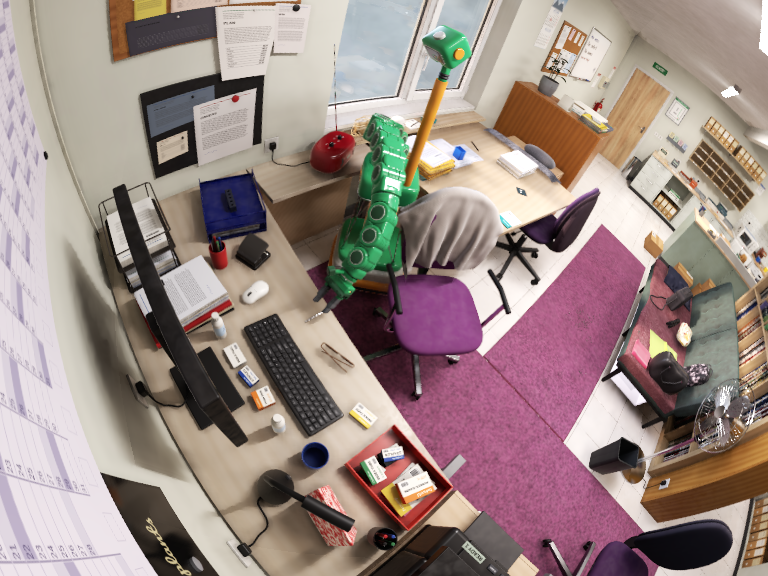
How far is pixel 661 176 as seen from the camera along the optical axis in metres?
4.401

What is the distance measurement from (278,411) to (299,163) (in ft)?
4.324

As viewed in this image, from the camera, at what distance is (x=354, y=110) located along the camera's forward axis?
207.6 cm

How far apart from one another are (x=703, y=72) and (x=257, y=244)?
19.339 ft

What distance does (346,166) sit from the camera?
6.006 feet

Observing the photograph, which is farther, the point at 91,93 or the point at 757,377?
the point at 757,377

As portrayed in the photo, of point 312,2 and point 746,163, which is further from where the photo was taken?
point 746,163

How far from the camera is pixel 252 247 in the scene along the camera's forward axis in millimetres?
1275

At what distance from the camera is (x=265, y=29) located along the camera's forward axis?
109.4 cm

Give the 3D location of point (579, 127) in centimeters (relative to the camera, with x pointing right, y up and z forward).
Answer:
(176.0, 144.5, 251.2)

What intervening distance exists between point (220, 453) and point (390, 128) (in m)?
1.276

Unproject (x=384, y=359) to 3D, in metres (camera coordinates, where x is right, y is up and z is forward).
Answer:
(0.003, -0.422, 1.998)

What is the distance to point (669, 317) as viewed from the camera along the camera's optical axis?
7.733 ft

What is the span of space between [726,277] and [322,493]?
529.8 cm

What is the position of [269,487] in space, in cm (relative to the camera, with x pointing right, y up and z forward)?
(-29.9, -52.1, 75.9)

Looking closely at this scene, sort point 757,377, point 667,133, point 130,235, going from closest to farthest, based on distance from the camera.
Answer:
1. point 130,235
2. point 757,377
3. point 667,133

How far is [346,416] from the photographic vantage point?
3.425 ft

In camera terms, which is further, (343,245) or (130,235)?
(343,245)

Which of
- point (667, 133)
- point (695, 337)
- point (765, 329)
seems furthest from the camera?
point (667, 133)

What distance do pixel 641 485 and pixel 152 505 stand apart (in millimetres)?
2953

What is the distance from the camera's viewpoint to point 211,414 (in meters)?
0.443

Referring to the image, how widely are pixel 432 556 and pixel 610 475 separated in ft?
6.535

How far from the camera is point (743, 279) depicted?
2717 millimetres
